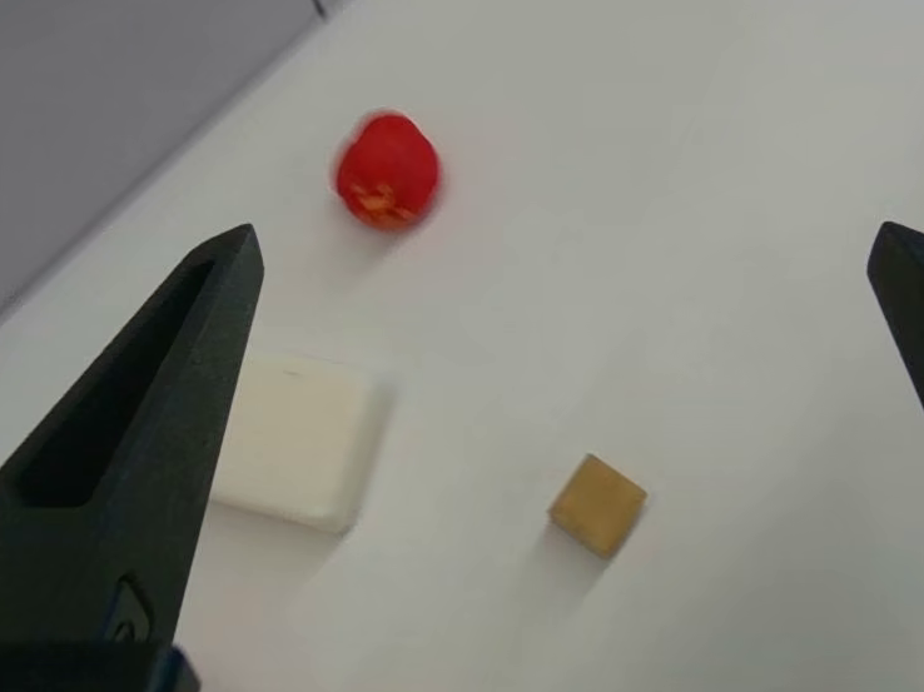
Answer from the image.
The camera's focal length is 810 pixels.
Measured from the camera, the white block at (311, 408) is 32.2 centimeters away.
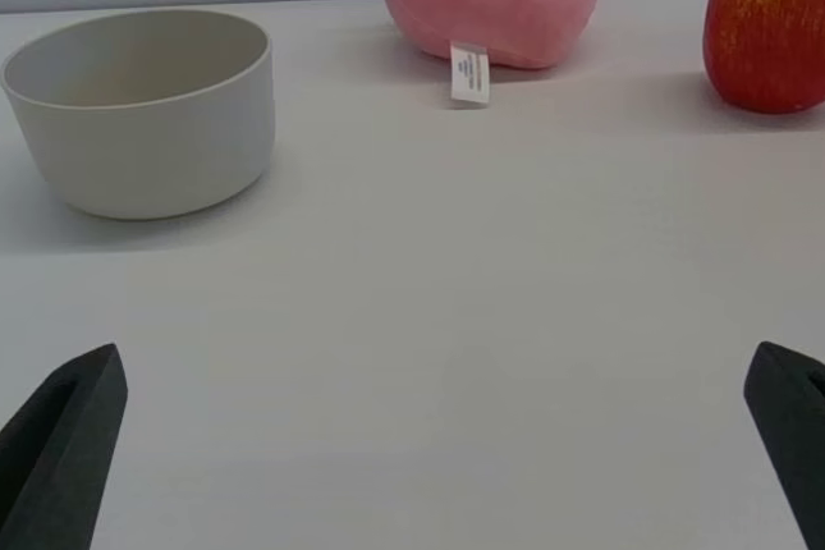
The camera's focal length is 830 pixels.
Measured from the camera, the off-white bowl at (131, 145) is 31.1 centimeters away.
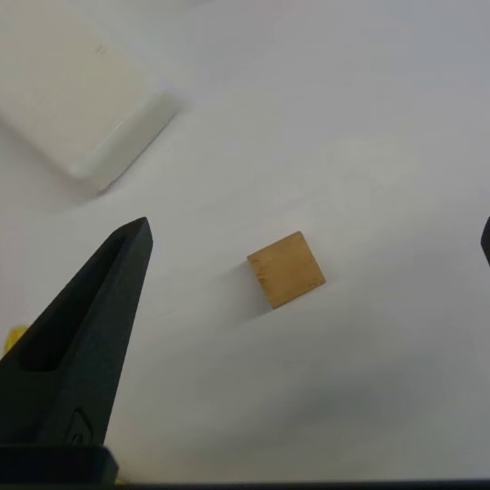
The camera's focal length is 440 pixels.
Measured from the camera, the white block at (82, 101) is 21.2 centimeters away.
